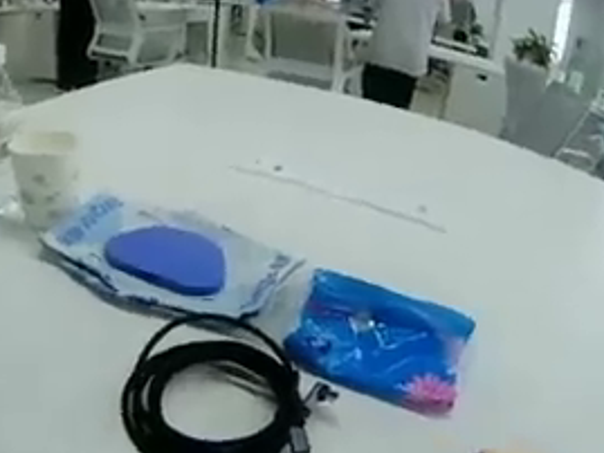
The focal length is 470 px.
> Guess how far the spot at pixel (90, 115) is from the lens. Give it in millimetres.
751 millimetres.
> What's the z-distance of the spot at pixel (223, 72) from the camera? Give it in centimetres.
118.4 centimetres.
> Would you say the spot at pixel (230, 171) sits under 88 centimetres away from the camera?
Yes.
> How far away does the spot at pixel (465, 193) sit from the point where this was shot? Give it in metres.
0.692 metres.
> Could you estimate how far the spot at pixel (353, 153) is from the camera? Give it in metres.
0.756 metres.
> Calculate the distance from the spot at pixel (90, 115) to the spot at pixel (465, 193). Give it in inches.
24.7 inches.
